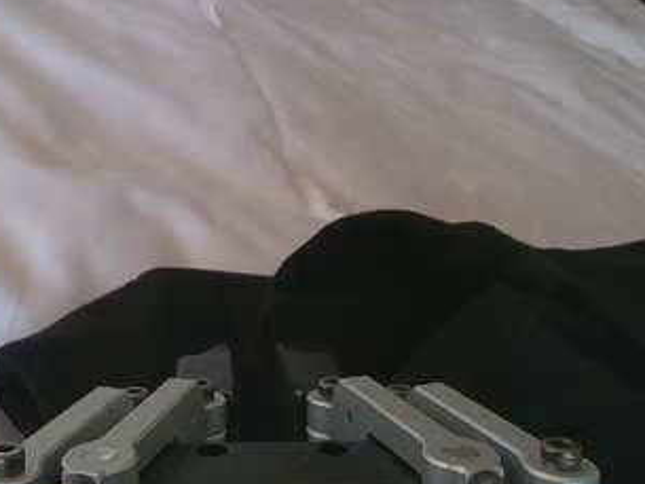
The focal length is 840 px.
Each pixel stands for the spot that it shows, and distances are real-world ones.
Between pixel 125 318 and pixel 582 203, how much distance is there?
446 millimetres

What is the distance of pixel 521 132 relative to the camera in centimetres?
71.3

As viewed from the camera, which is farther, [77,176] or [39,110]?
[39,110]

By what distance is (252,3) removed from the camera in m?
0.725

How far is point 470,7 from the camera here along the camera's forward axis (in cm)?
121.6

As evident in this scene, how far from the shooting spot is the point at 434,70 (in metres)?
0.790

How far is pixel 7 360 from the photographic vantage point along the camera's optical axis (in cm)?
21.2

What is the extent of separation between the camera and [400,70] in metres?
0.741

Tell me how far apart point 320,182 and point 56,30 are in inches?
8.01

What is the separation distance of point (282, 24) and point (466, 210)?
0.289 m

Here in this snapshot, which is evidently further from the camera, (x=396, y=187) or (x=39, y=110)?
(x=396, y=187)

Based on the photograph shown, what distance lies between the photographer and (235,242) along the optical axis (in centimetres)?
32.2

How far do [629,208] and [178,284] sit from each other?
485 millimetres

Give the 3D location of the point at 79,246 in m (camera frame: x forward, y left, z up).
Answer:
(0.288, 0.086, -0.002)

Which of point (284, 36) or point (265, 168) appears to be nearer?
point (265, 168)

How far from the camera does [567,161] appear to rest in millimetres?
694

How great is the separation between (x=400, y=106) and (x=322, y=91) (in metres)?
0.095

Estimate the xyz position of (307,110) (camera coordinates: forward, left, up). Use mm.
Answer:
(508, 10, 80)

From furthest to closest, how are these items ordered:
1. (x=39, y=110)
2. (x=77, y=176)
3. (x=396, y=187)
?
(x=396, y=187) > (x=39, y=110) > (x=77, y=176)

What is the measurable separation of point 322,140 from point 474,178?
0.129 meters

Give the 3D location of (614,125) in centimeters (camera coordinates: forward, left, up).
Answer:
(85.0, -28.1, 11.5)

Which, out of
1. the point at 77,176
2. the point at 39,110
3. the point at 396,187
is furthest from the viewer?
the point at 396,187

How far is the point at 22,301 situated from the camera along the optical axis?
0.835 feet
